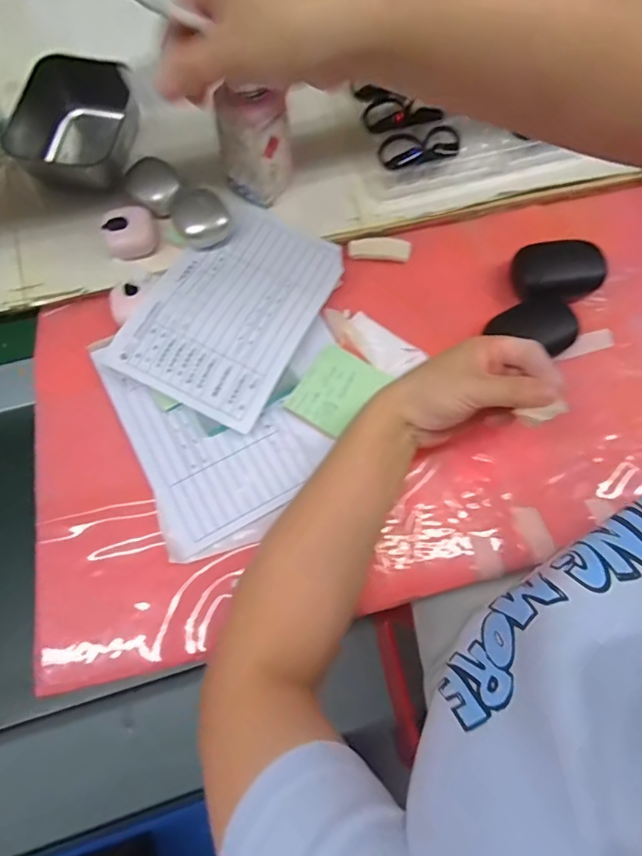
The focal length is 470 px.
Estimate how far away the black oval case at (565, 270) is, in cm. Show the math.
Endpoints: (510, 270), (607, 270)
Real span: about 9.5 cm
Apparent span = 607 - 510 = 97 px
Depth = focal length * real span / apparent span = 470 * 9.5 / 97 = 46.0 cm
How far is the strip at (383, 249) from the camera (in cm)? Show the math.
Endpoints: (346, 246), (412, 251)
Real span: about 6.6 cm
Apparent span = sqrt((412 - 346)^2 + (251 - 246)^2) = 66 px
Depth = focal length * real span / apparent span = 470 * 6.6 / 66 = 47.0 cm
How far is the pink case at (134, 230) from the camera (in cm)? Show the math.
Endpoints: (101, 233), (159, 233)
Real span: about 5.5 cm
Apparent span = 159 - 101 = 58 px
Depth = focal length * real span / apparent span = 470 * 5.5 / 58 = 44.6 cm
